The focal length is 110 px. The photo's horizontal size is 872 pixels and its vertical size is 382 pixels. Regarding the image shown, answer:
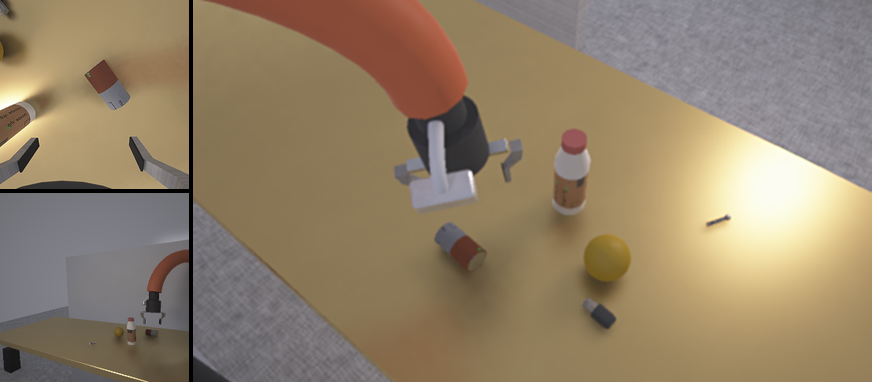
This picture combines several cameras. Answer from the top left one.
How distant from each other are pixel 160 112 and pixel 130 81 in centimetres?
7.0

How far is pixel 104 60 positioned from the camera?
13.6 cm

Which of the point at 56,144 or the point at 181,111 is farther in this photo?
the point at 56,144

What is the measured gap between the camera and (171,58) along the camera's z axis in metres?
0.147

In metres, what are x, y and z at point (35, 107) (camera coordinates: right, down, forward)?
(-0.106, 0.024, 0.193)

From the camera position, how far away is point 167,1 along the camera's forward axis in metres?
0.131

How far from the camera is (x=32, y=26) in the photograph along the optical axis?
155 millimetres

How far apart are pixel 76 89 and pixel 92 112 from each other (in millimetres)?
47

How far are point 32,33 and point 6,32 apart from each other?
0.041m

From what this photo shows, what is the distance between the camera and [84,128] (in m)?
0.194

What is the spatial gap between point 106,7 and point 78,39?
5.2 centimetres

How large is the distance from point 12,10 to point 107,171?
0.315 meters

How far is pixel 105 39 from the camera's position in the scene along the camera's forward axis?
0.489ft

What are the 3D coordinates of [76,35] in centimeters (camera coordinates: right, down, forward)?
(-2.5, -8.1, 15.2)

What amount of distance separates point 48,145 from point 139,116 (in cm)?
18.2

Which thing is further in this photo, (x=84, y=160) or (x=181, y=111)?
(x=84, y=160)

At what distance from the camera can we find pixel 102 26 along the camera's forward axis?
0.145 m

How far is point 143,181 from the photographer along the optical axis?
214mm

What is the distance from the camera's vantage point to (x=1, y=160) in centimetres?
24.6

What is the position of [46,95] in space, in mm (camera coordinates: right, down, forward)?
(-82, 2, 184)
